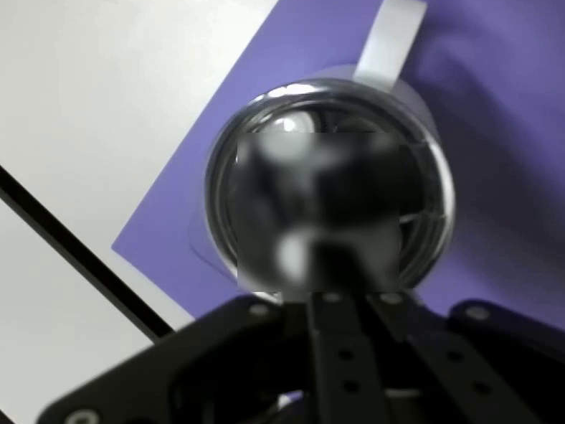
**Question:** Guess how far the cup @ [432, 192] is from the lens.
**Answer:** 6.9 in

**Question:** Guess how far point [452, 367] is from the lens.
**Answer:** 3.8 in

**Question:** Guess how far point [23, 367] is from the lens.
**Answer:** 15.0 in

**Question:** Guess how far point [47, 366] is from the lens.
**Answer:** 14.7 in

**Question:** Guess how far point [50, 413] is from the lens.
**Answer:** 3.3 in

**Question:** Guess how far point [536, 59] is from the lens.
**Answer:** 9.5 in

